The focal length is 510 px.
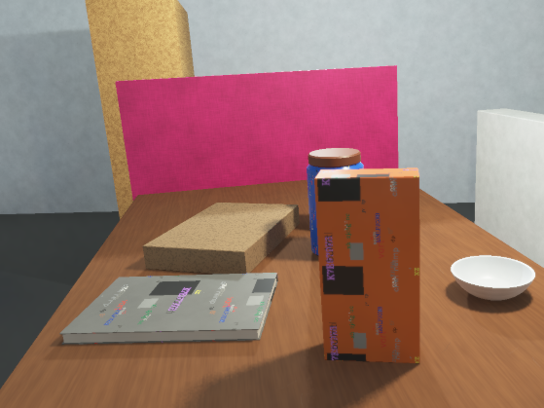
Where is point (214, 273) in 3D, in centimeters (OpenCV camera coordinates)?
(-7.8, 9.5, 71.0)

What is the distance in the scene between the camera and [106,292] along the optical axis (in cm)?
65.1

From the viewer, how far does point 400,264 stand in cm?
43.8

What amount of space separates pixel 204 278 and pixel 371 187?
312 millimetres

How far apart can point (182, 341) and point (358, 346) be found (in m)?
0.188

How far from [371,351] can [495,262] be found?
241 mm

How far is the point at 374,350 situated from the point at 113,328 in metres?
0.276

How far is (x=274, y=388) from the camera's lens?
17.72 inches

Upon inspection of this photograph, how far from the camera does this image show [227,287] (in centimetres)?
63.1

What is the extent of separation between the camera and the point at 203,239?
74.7 cm

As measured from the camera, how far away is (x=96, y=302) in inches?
24.64

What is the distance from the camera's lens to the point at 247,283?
25.08 inches

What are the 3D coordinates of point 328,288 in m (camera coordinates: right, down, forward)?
(0.051, 0.077, 0.461)

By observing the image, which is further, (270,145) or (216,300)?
(270,145)

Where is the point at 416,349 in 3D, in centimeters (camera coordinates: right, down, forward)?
(13.1, 13.3, 45.7)

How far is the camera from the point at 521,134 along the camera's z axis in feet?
7.073

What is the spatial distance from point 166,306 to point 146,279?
0.092 m

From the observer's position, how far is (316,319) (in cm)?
55.9

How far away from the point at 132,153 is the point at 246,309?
0.706 m
